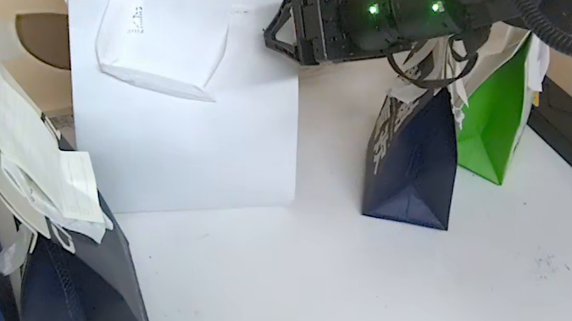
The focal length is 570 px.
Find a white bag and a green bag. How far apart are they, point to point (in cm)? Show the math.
White bag: pixel (183, 90), depth ~ 57.4 cm
Green bag: pixel (499, 103), depth ~ 68.8 cm
Gap in the image plane ~ 36.0 cm
Depth gap = 68.8 - 57.4 = 11.4 cm
Straight-line distance = sqrt(gap in the image plane**2 + depth gap**2) = sqrt(36.0**2 + 11.4**2) = 37.8 cm
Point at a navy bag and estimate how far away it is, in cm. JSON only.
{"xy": [414, 132], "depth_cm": 59.7}
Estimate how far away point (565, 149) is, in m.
0.77
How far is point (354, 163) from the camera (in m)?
0.71
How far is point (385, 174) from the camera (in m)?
0.62
